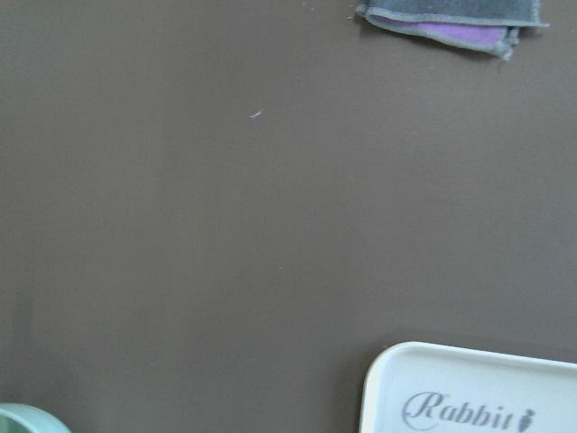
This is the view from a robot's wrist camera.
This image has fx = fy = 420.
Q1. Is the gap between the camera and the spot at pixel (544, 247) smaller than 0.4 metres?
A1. yes

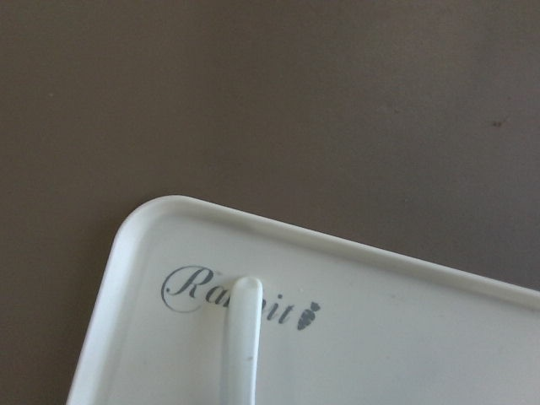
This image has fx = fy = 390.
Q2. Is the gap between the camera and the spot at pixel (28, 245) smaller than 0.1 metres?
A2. no

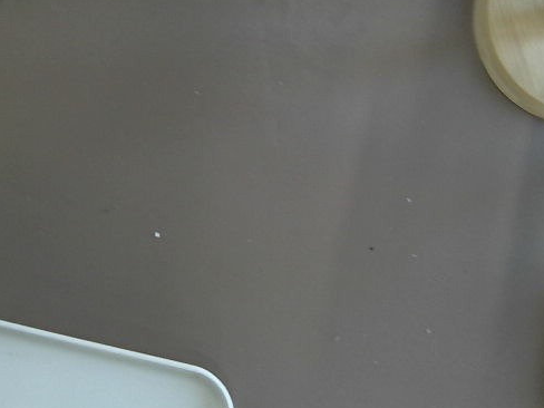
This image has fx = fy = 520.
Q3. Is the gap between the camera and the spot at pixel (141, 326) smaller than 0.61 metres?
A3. yes

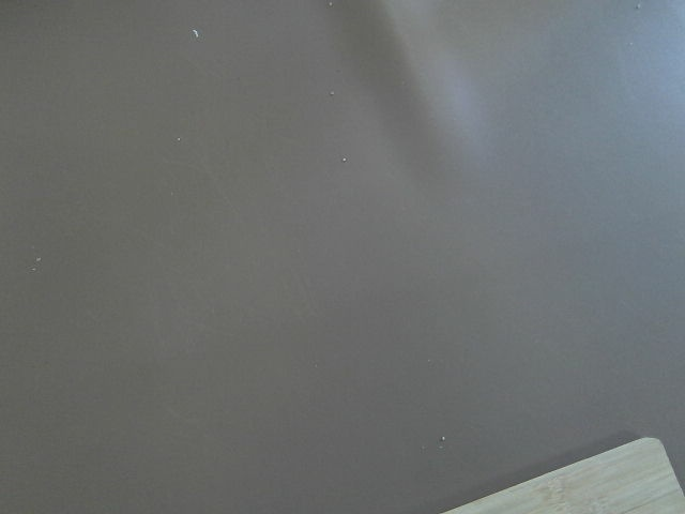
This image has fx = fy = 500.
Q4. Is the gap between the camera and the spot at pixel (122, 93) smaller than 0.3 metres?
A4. no

